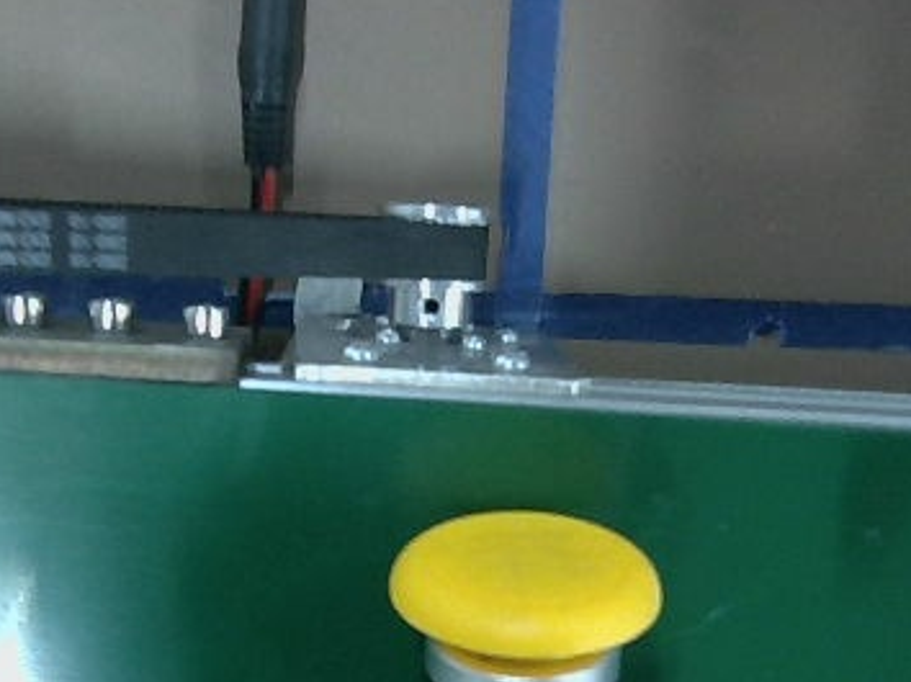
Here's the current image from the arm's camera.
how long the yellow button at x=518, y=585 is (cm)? approx. 4.2 cm
